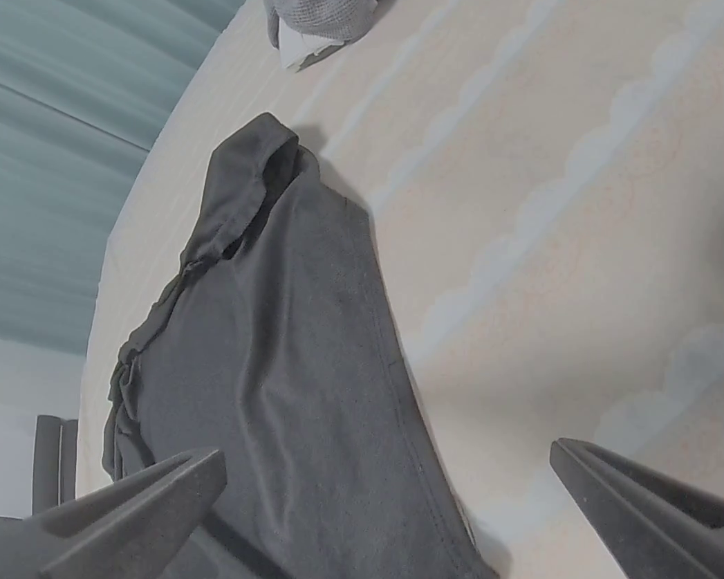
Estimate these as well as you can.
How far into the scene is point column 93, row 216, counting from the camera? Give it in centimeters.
Point column 93, row 216 sits about 146.8 centimetres away.
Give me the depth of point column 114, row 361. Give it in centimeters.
57.3 centimetres, roughly.
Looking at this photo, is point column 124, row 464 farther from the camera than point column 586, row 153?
Yes
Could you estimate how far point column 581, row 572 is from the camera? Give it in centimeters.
8.2 centimetres, roughly.
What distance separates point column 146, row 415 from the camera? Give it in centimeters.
Looks like 36.1 centimetres.
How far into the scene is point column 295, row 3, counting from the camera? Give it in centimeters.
Around 23.5 centimetres.
